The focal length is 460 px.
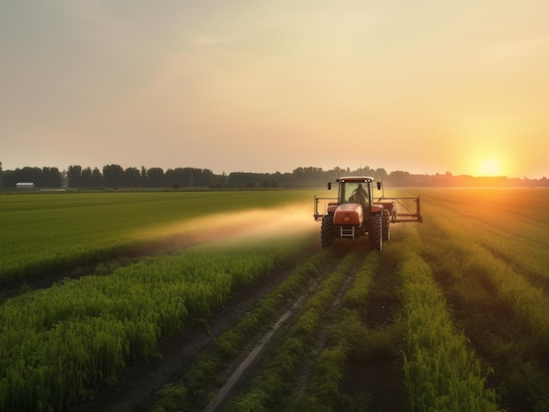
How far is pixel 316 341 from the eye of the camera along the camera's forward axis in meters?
9.08

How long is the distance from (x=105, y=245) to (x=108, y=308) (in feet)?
40.5

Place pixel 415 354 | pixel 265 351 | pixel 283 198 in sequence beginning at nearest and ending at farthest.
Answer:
pixel 415 354 < pixel 265 351 < pixel 283 198

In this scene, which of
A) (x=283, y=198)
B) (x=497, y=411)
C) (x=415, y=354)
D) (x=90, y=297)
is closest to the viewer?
(x=497, y=411)

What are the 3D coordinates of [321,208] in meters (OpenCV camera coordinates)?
(4.61, 0.30, 45.28)

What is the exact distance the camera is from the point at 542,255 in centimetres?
1811

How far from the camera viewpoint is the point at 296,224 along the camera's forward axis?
33.4 meters

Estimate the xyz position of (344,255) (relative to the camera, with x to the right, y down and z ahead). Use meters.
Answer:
(2.96, 2.11, 19.62)

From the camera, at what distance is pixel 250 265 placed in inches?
574

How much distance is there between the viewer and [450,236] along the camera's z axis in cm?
2556

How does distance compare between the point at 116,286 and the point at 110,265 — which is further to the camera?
the point at 110,265

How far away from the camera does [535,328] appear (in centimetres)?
905

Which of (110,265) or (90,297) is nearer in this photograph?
(90,297)

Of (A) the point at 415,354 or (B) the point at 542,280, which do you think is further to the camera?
(B) the point at 542,280

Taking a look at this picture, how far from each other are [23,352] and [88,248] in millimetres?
13504

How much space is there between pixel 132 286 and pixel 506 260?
45.6 ft

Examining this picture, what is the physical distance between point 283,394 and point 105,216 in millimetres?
34699

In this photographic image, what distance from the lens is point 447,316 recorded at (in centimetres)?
960

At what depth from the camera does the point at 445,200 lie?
2940 inches

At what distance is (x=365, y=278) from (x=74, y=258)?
37.2 feet

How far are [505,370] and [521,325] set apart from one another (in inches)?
97.9

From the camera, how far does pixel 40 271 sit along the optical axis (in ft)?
53.3

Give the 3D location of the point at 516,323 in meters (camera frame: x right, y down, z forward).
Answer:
(5.21, 2.53, 9.91)
